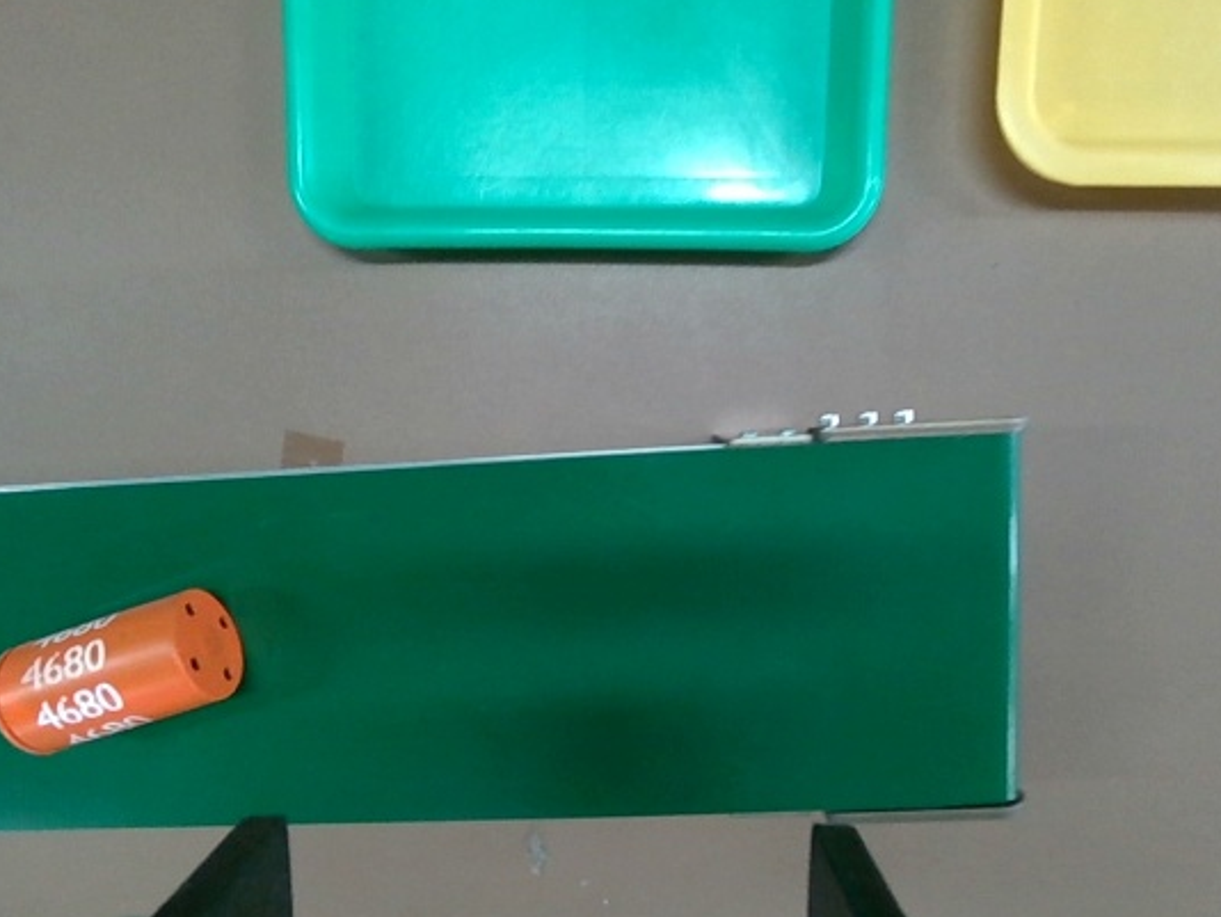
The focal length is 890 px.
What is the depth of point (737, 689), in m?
0.352
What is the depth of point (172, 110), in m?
0.402
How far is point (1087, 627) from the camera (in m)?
0.410
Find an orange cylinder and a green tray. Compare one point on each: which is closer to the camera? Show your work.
Orange cylinder: pixel (165, 657), depth ≈ 33.1 cm
Green tray: pixel (476, 108), depth ≈ 39.2 cm
Compare the depths: 33.1 < 39.2
Closer: orange cylinder
